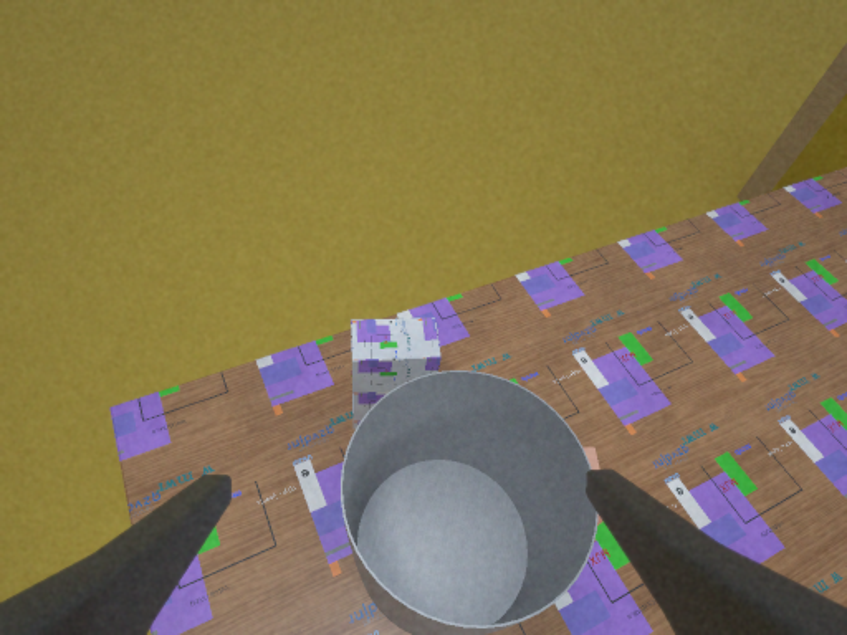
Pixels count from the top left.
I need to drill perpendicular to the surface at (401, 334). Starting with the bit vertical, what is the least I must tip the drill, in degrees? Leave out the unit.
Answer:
0
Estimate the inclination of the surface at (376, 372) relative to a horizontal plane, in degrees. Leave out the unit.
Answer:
90
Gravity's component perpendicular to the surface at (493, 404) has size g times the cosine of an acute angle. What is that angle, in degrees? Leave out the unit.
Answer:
87
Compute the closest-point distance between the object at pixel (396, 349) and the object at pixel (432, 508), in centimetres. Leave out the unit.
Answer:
2.7
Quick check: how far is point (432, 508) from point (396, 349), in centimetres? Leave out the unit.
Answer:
14.8
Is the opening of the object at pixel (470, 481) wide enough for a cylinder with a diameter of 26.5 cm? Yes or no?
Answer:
No
